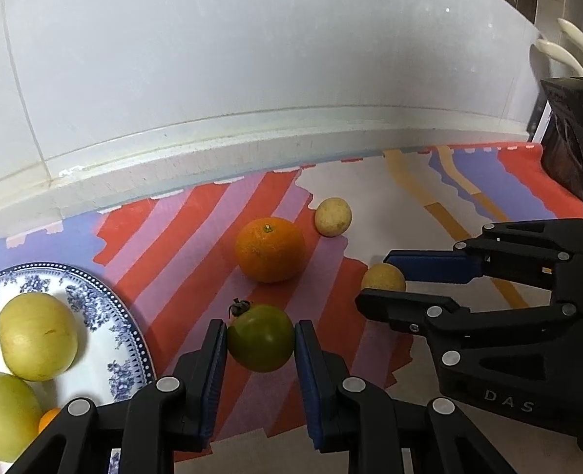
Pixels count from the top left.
Prompt: Could you estimate how far the spot at pixel column 145, row 43 is from the camera?
1) 15.8 cm
2) 31.7 cm
Response: 1)

Prompt: Next: the spot at pixel column 422, row 297 or the spot at pixel column 384, row 74, which is closer to the camera?
1) the spot at pixel column 384, row 74
2) the spot at pixel column 422, row 297
Response: 2)

Prompt: What is the direct line distance between the spot at pixel column 148, row 400 and the spot at pixel column 116, row 273?
1) 27.4 cm
2) 14.2 cm
Response: 2)

Prompt: How far is the spot at pixel column 422, row 297 located from the spot at pixel column 362, row 374?
1) 5.5 cm
2) 12.1 cm
Response: 1)

Prompt: For this image, determine the depth of the spot at pixel column 362, row 374.
1) 8.8 cm
2) 14.9 cm
Response: 2)

Prompt: Can you tell how far the spot at pixel column 381, row 200 is from the camera?
1) 15.1 cm
2) 25.9 cm
Response: 2)

